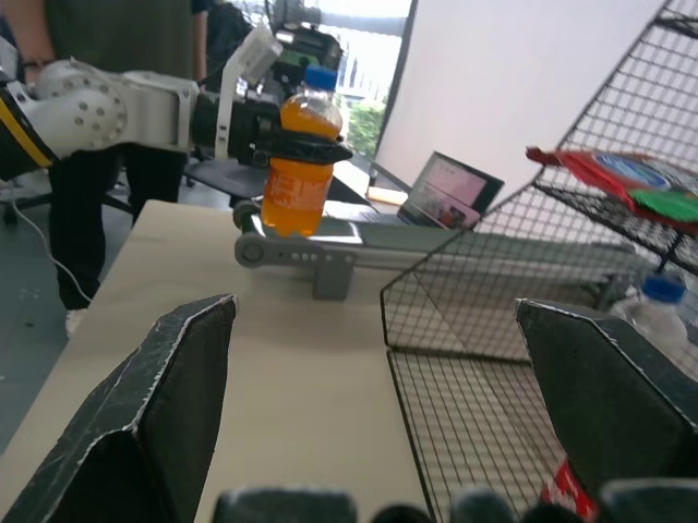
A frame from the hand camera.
**Question:** distance camera the bottle at (299, 173)
Give it in mm. No need to be exact.
**Answer:** 408 mm

**Question:** distance camera the spot at (61, 32)
Give it in mm. No need to be exact.
**Answer:** 916 mm

**Question:** distance camera the person at (121, 33)
Give it in mm. No need to be exact.
**Answer:** 943 mm

